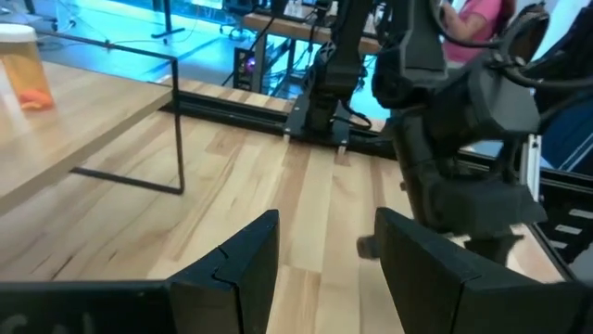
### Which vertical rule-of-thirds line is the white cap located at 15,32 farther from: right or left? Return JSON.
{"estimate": "right"}

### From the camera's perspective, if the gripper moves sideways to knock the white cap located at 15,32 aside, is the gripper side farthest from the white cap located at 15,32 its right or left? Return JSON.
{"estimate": "right"}

